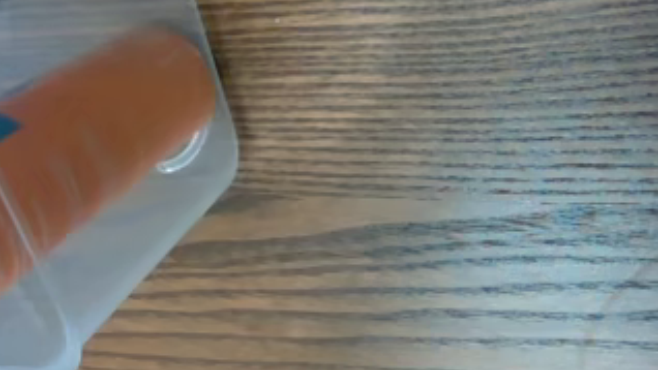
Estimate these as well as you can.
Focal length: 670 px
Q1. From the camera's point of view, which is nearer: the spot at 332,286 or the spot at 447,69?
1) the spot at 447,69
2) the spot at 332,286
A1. 1

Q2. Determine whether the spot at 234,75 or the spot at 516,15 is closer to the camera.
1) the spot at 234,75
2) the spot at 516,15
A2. 2

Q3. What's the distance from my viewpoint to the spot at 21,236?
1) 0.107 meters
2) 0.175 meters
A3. 1

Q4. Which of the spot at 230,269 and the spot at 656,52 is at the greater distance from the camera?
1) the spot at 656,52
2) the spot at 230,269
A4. 2

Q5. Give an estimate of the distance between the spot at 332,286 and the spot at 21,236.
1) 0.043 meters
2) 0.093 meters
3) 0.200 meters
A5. 2

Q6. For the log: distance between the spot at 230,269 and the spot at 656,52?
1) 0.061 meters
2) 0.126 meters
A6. 2

